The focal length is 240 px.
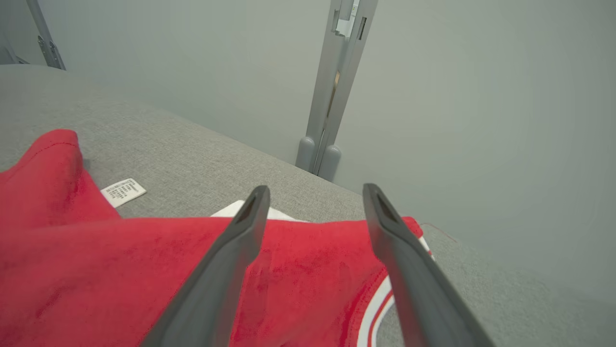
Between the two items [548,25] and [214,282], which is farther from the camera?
[548,25]

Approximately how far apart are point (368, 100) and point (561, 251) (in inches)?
20.32

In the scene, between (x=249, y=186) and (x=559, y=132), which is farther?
(x=559, y=132)

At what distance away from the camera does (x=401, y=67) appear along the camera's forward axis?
0.42 m

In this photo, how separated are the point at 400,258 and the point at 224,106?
62.9cm

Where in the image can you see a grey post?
(323, 84)

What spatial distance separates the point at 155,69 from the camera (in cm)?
63.6

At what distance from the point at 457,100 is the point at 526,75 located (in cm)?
9.9

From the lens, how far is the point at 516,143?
41.1 centimetres

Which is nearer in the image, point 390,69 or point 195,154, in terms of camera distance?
point 195,154

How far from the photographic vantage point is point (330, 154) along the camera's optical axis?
1.885 feet

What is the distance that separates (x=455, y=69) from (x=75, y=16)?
39.13 inches

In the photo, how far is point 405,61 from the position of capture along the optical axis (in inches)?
16.35

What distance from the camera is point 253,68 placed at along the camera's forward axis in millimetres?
529

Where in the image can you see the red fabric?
(120, 270)

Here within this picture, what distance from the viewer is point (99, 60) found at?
2.299 feet

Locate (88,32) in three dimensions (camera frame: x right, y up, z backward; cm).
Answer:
(-64.1, 41.1, -65.6)

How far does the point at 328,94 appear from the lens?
1.633 ft

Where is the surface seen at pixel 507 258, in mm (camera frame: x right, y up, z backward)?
(461, -198, -533)
